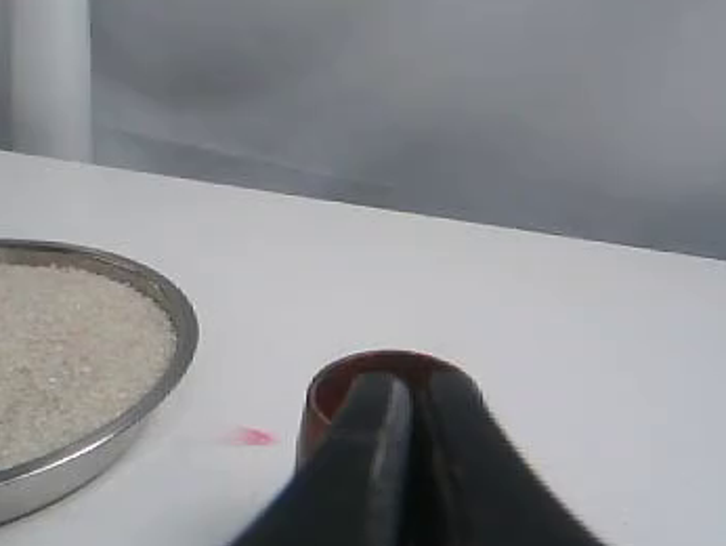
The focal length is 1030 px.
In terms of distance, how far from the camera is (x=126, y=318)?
0.528 meters

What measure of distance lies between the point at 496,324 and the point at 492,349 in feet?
0.093

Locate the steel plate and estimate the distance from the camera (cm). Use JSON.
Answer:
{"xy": [158, 385], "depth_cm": 46.9}

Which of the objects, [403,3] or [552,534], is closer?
[552,534]

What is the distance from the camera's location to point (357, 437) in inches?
4.14

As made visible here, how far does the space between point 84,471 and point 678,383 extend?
0.307 m

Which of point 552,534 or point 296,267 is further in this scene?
point 296,267

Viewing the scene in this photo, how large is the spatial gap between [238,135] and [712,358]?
503 millimetres

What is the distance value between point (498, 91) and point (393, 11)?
4.29 inches

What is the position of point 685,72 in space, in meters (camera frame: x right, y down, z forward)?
(0.243, -0.151, 0.768)

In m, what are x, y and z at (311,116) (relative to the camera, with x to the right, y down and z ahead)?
(-0.045, -0.138, 0.907)

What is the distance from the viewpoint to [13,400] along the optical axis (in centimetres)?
46.5

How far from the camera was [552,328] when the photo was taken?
604 mm

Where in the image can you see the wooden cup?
[338, 389]

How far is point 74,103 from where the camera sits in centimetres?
88.7

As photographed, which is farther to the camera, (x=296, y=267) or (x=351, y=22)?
(x=351, y=22)

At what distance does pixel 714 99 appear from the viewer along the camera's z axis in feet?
2.520

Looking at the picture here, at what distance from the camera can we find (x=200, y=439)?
494 millimetres

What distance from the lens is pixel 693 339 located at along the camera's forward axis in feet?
1.957
